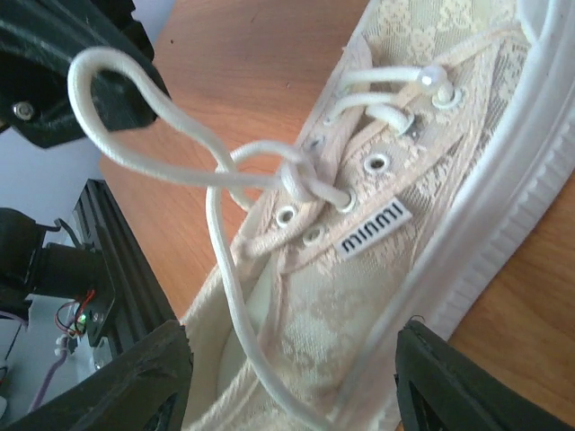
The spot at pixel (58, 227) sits 44.3cm from the camera.
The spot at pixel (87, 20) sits 9.7cm from the camera.
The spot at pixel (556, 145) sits 11.1cm from the camera.
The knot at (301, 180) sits 11.8cm from the camera.
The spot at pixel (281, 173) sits 12.2cm from the camera.
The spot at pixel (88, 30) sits 9.6cm from the camera.
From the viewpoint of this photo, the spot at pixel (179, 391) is 8.5cm away.
